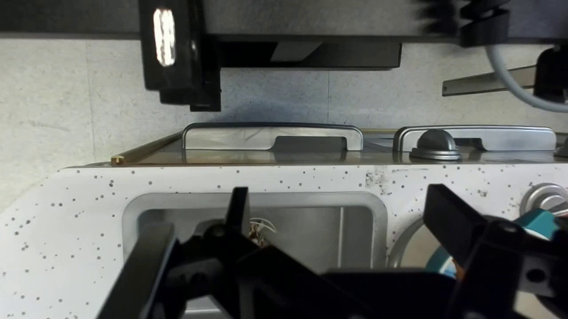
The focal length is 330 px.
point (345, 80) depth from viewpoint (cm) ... 88.9
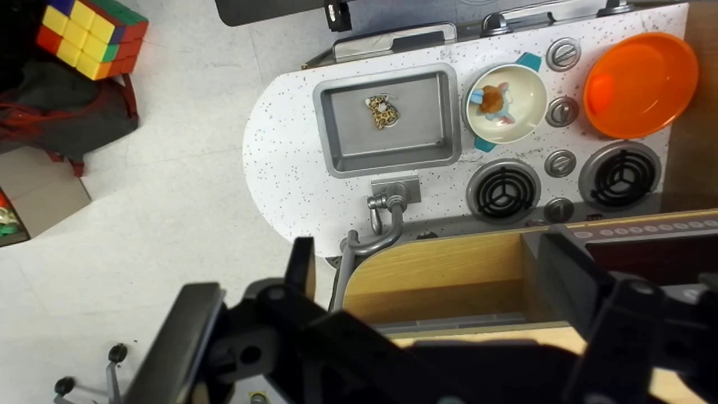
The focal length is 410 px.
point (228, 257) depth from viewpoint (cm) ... 158.4
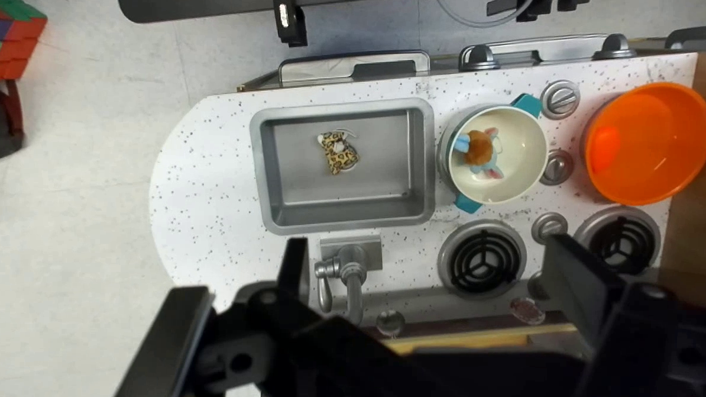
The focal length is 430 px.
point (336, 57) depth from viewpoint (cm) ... 71.7
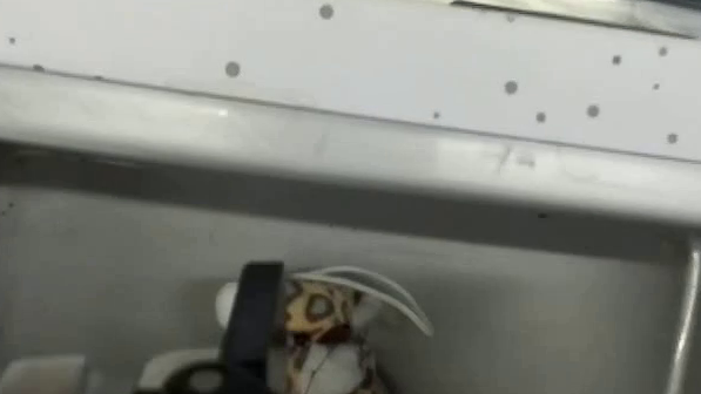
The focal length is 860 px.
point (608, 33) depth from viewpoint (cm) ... 18.2
